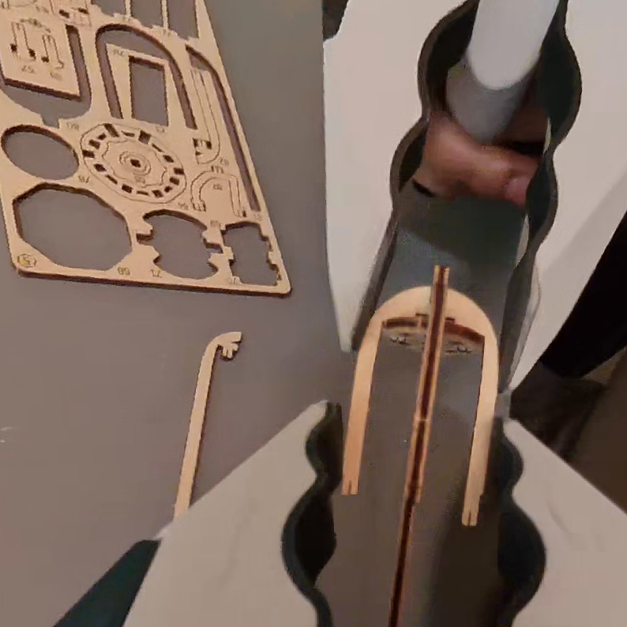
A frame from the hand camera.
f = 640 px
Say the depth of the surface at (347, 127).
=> 14.7 centimeters.
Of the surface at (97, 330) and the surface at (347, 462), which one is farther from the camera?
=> The surface at (97, 330).
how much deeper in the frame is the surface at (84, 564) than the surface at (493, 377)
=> 4.0 centimeters.
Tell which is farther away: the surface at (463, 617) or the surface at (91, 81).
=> The surface at (91, 81).
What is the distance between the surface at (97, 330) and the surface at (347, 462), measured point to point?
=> 11.3 centimeters.
